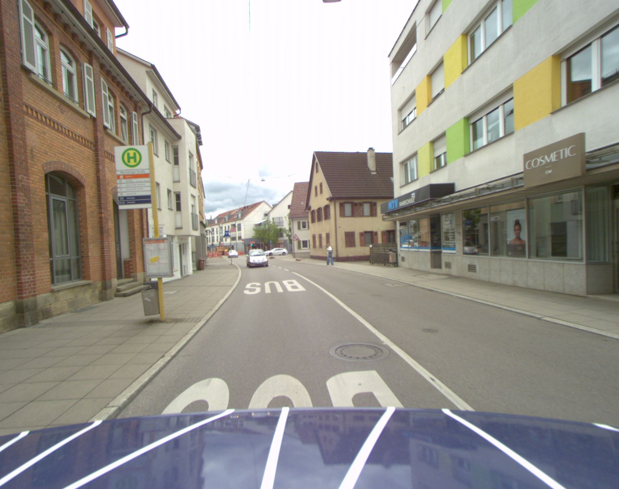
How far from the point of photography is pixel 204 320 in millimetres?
7300

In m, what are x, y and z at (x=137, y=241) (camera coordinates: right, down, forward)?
(-7.25, -0.13, 12.56)

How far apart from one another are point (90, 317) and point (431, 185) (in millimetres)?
12374

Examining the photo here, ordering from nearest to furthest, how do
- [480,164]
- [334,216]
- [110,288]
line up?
[110,288]
[480,164]
[334,216]

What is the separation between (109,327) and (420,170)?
47.4ft

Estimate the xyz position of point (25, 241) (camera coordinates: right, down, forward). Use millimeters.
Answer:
(-6207, -60, 6337)

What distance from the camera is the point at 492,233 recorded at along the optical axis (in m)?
10.9

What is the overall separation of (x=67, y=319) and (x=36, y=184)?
11.2 ft

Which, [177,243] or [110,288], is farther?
[177,243]

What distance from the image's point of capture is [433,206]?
1423cm

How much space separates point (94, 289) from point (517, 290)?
1267cm

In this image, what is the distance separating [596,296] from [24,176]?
13173 millimetres

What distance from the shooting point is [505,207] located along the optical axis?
11236mm

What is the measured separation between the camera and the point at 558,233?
1079 inches

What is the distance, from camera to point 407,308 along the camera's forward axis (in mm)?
7893

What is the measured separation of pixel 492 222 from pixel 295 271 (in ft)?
39.3

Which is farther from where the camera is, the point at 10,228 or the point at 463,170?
the point at 463,170

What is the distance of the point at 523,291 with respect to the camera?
9.30 meters

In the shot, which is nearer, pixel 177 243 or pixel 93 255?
pixel 93 255

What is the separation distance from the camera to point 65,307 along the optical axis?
774 cm

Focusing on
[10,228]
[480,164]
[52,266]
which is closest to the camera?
[10,228]

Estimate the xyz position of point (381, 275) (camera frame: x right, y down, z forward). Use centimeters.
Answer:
(342, 151, 1538)

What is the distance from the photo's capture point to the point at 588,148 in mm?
7312
